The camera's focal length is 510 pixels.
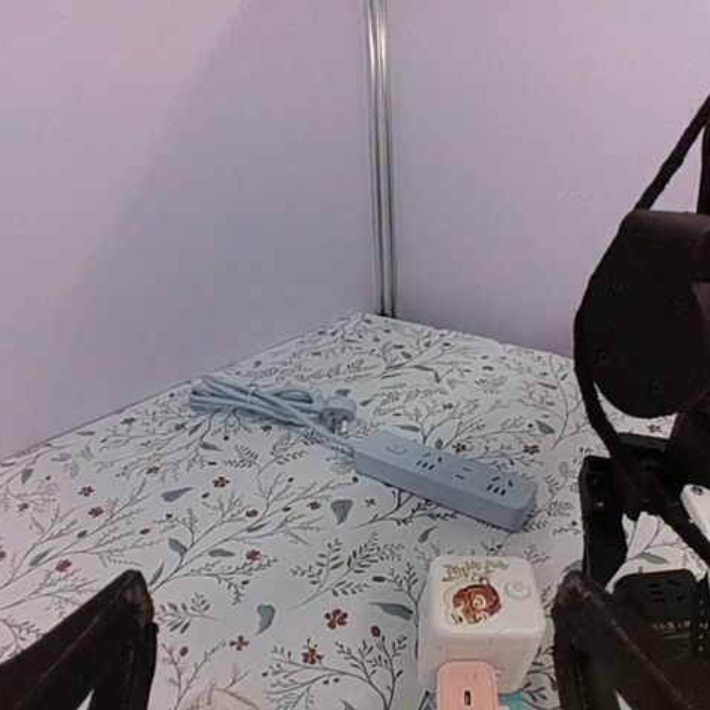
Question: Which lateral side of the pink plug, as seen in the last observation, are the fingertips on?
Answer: Left

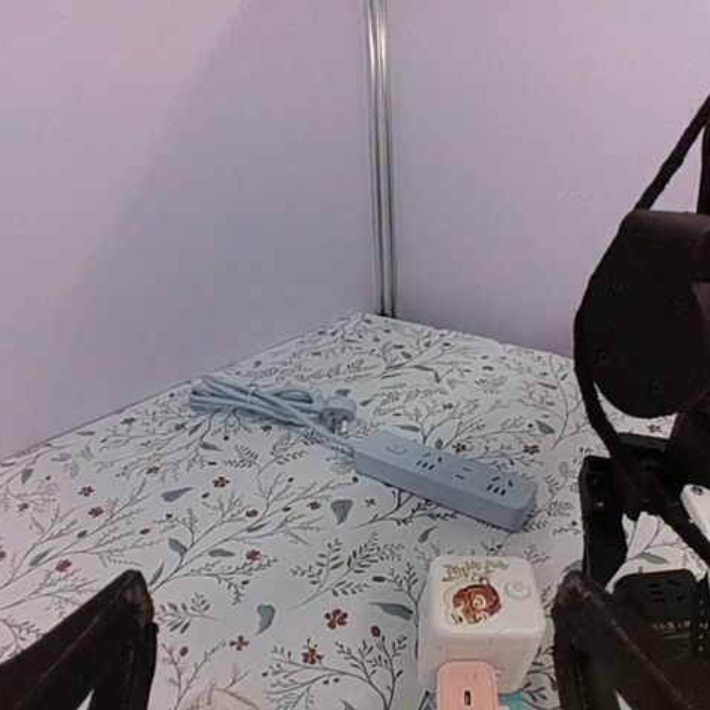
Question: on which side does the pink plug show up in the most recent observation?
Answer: Right

